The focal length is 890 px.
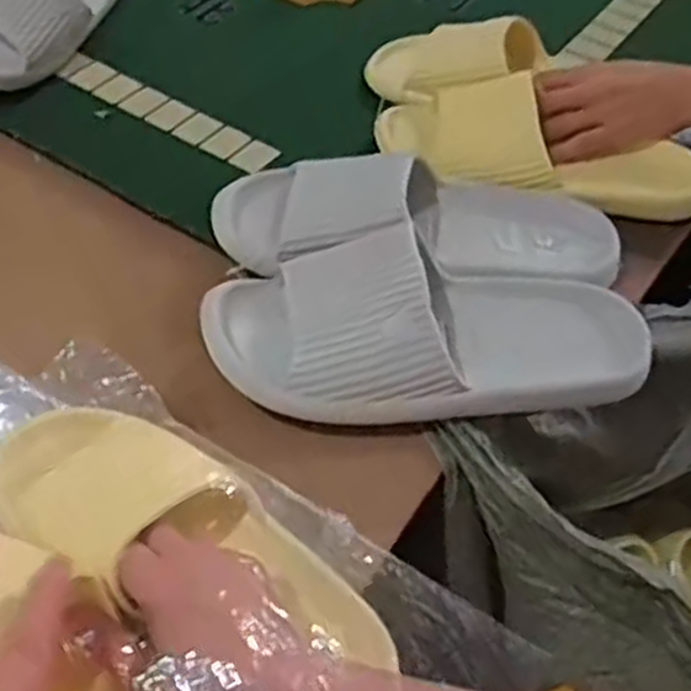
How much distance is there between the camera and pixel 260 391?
0.57 metres

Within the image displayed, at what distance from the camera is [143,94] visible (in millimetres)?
783

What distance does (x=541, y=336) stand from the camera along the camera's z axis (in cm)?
61.1

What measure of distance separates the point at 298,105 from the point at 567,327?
1.094ft

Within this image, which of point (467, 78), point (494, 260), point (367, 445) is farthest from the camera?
point (467, 78)

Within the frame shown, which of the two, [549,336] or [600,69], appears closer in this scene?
[549,336]

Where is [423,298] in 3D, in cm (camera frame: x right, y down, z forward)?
(4.6, -2.8, 55.9)

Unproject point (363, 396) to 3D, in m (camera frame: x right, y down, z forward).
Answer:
(0.010, 0.033, 0.569)

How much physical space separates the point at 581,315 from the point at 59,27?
1.701ft

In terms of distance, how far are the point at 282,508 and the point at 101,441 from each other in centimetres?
11.6

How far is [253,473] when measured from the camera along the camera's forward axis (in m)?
0.52

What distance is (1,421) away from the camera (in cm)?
54.6

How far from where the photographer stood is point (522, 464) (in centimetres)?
65.8

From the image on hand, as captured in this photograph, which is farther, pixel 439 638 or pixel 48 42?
pixel 48 42

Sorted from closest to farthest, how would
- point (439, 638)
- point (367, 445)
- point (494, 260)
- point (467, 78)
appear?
1. point (439, 638)
2. point (367, 445)
3. point (494, 260)
4. point (467, 78)

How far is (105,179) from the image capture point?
0.73 metres

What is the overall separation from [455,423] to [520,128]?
0.858ft

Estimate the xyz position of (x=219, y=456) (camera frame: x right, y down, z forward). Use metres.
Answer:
(-0.075, 0.066, 0.517)

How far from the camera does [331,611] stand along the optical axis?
0.49 m

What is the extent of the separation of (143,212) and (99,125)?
113mm

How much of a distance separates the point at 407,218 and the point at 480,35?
0.851 ft

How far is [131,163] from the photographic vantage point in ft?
2.43
